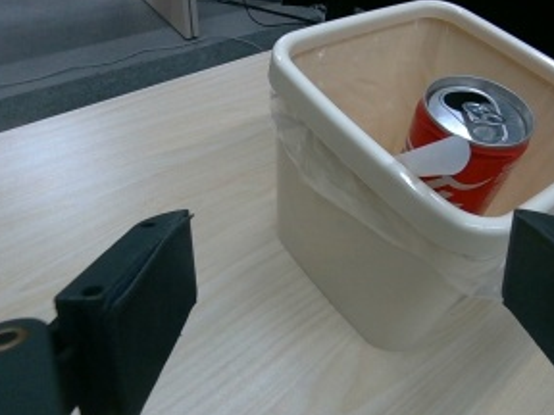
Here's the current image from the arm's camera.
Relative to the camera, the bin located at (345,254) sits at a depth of 24 centimetres.
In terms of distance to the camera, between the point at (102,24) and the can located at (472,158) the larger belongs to the point at (102,24).
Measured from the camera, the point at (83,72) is 151 centimetres away.
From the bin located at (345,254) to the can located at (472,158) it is 9 centimetres.
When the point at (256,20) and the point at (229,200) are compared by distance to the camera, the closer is the point at (229,200).
